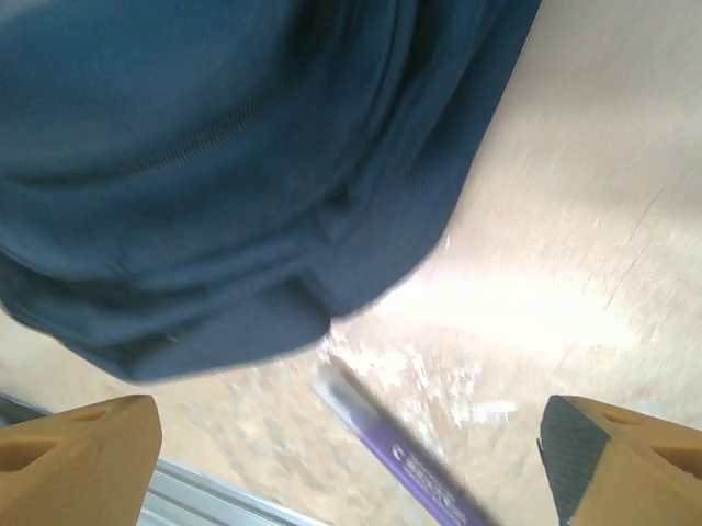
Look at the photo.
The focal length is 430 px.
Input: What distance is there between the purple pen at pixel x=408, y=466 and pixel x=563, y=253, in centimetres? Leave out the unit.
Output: 12.3
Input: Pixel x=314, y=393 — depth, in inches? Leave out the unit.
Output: 8.9
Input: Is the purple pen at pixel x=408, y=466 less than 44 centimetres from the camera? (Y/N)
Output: Y
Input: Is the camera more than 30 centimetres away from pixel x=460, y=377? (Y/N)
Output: N
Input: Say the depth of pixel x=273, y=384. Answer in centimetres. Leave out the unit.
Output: 23.7
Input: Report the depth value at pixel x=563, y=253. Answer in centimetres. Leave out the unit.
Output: 15.1
